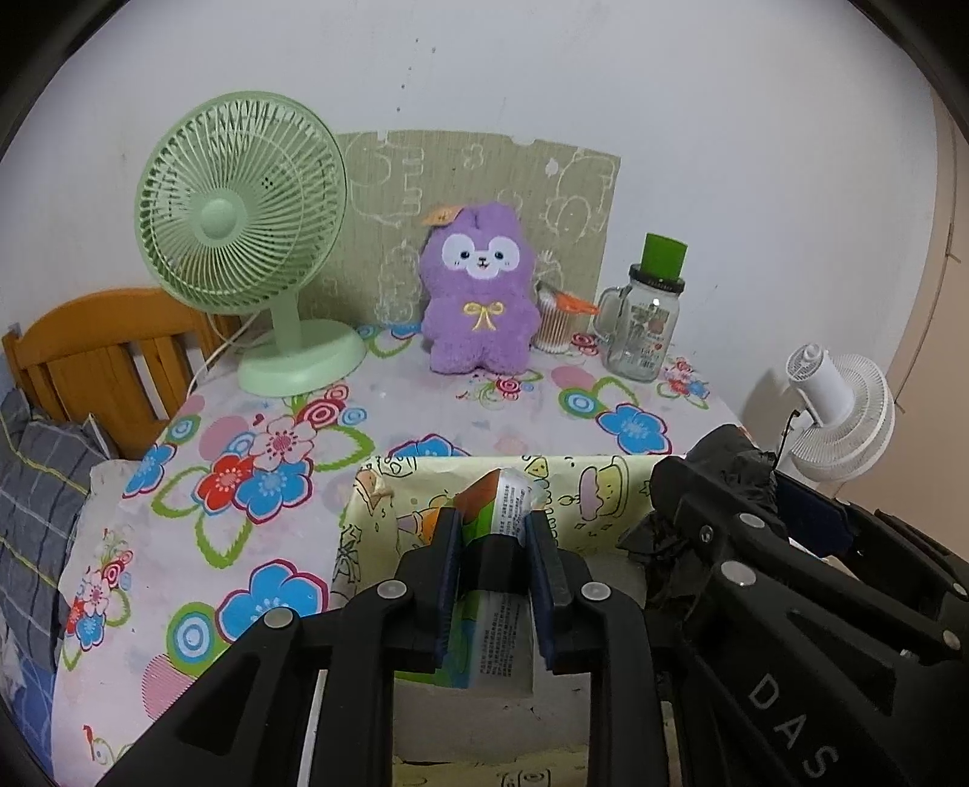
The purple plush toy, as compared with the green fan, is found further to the right in the image.
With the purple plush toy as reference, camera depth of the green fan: closer.
